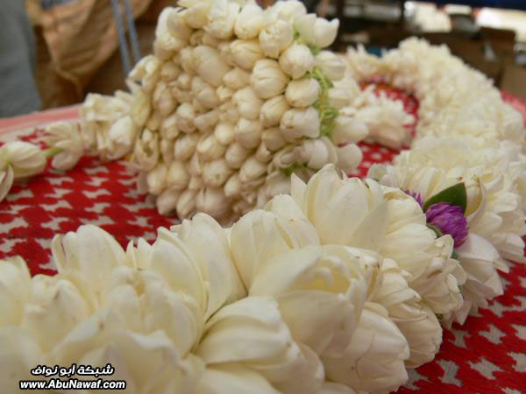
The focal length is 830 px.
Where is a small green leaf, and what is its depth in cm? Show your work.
Pixel: (450, 197)
Edges: (423, 204), (465, 193)
Apparent span = √((465 − 423)² + (204 − 193)²) = 43 px
Physical span ≈ 1.5 cm
Distance from the camera = focal length × physical span / apparent span = 830 × 1.5 / 43 = 29.0 cm
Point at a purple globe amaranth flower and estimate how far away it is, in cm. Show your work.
Pixel: (448, 221)
Edges: (431, 205), (466, 237)
Apparent span = √((466 − 431)² + (237 − 205)²) = 47 px
Physical span ≈ 1.6 cm
Distance from the camera = focal length × physical span / apparent span = 830 × 1.6 / 47 = 28.3 cm
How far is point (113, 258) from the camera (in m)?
0.22
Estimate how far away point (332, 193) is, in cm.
24.6
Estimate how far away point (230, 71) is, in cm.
33.1
